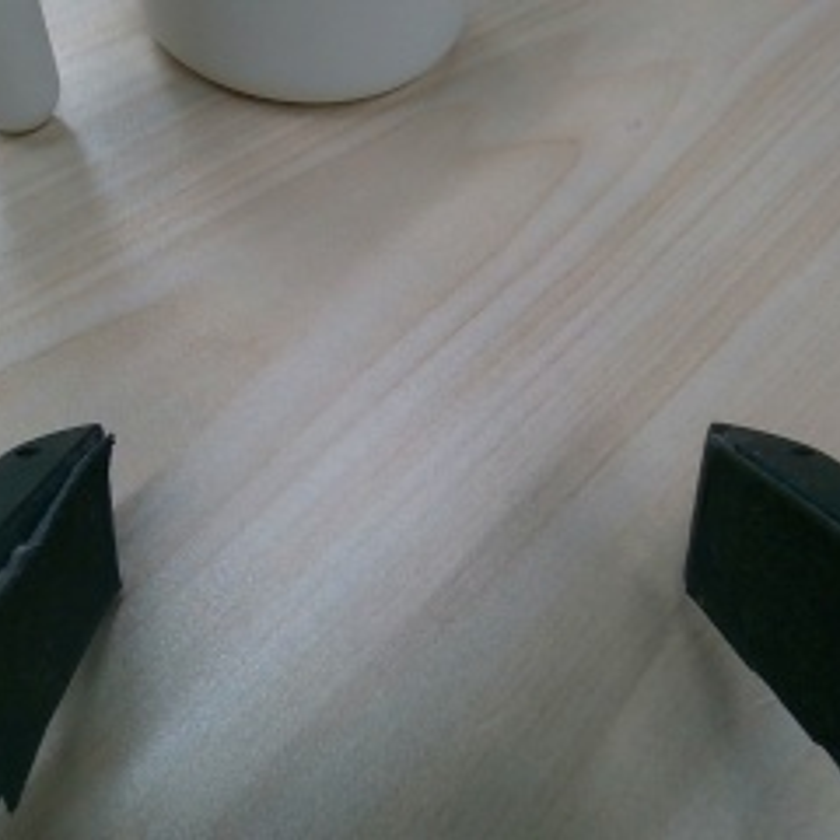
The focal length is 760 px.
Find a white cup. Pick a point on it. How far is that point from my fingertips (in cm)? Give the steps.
Where the fingertips would meet: at (394, 470), depth ≈ 11.4 cm
White cup: at (295, 50), depth ≈ 14.0 cm
Forward = object depth - fingertip depth = 14.0 - 11.4 = 2.6 cm
Right of the fingertips ≈ -1.6 cm
Down from the fingertips ≈ -7.6 cm
Distance = √(forward² + right² + down²) = √(2.6² + (-1.6)² + (-7.6)²) = 8.2 cm
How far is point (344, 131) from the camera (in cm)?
14.9
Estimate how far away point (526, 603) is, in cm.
10.6
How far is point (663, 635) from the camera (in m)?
0.105
